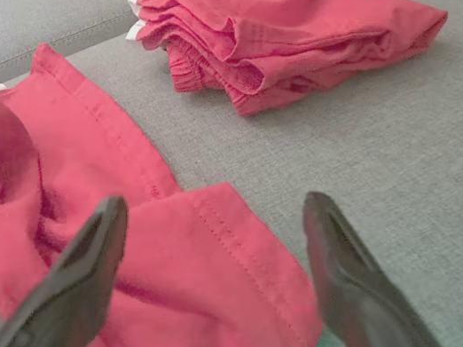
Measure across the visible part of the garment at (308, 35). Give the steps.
True size ≈ 16.3 cm
Endpoints: (167, 51), (444, 21)
Size in pixels = √((444 - 167)² + (51 - 21)²) = 279 px
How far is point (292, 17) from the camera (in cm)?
26.7
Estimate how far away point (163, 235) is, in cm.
16.1
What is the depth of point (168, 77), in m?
0.31
